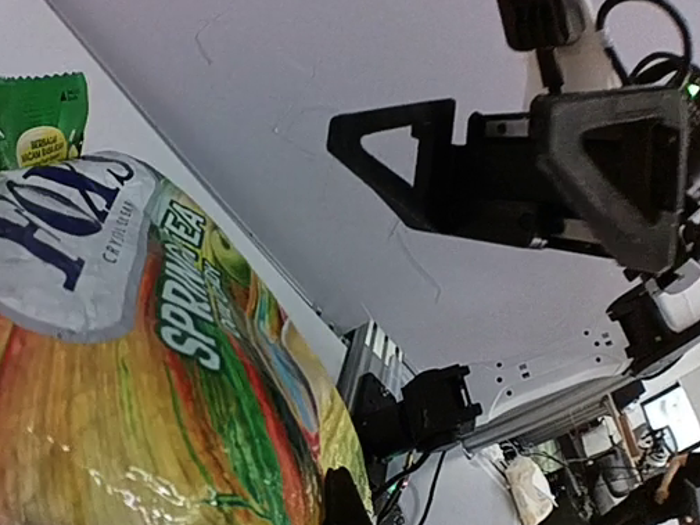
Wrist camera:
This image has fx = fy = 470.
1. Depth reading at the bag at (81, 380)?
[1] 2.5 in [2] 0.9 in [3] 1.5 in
1
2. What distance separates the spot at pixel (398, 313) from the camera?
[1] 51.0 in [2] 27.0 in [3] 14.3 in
2
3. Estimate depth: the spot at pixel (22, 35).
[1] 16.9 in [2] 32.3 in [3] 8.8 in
1
